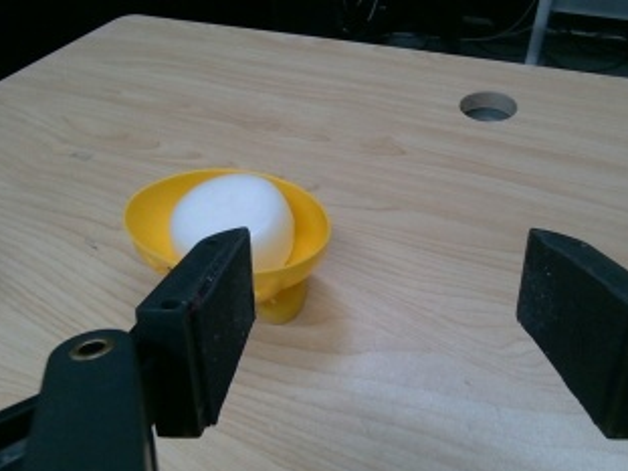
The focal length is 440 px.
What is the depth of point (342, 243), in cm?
29.7
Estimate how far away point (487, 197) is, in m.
0.315
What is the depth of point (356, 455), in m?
0.207
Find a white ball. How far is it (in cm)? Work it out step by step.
Location: (237, 201)
Edge pixels: (177, 208), (294, 230)
Size in pixels = sqrt((294 - 177)**2 + (230 - 208)**2) = 119 px
True size ~ 6.4 cm
Distance = focal length * true size / size in pixels = 440 * 6.4 / 119 = 23.7 cm
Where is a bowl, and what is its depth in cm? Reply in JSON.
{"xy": [277, 284], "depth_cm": 22.3}
